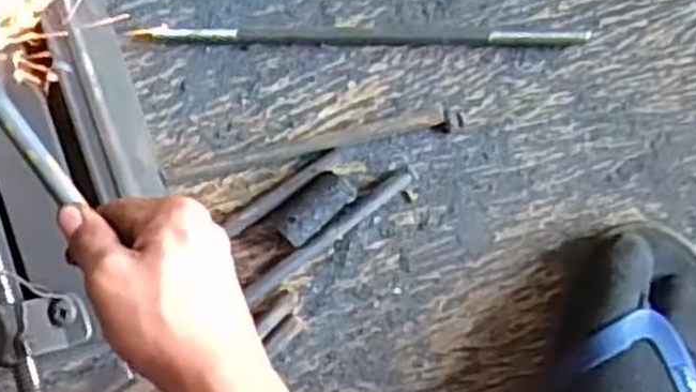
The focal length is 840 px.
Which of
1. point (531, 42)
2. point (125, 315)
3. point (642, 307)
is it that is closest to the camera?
point (125, 315)

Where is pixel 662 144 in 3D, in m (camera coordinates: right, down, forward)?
(0.207, -0.034, 0.586)

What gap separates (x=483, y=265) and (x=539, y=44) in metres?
0.15

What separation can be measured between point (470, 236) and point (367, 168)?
8.3cm

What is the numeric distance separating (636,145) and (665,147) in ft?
0.06

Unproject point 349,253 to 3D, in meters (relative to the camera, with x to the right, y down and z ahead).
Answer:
(0.001, 0.040, 0.584)

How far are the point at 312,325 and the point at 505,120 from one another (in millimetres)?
193

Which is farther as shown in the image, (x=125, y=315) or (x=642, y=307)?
(x=642, y=307)

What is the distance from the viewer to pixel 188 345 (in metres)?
0.34

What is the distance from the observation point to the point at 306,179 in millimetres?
578

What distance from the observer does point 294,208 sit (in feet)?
1.89

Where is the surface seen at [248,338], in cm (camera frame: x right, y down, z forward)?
(-4.5, 6.5, 37.6)

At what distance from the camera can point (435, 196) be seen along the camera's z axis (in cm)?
58.7

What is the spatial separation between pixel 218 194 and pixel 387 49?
6.15 inches

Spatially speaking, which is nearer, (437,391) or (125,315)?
(125,315)

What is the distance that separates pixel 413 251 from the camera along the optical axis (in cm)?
58.4

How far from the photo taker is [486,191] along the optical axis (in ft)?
1.92

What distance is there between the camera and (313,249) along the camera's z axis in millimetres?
575

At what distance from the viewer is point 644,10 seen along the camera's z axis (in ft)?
1.95

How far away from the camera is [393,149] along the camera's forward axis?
0.59 metres

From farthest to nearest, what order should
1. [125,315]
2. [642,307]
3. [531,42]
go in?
1. [531,42]
2. [642,307]
3. [125,315]

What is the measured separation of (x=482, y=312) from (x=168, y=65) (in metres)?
0.28

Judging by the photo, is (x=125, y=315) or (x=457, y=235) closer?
(x=125, y=315)
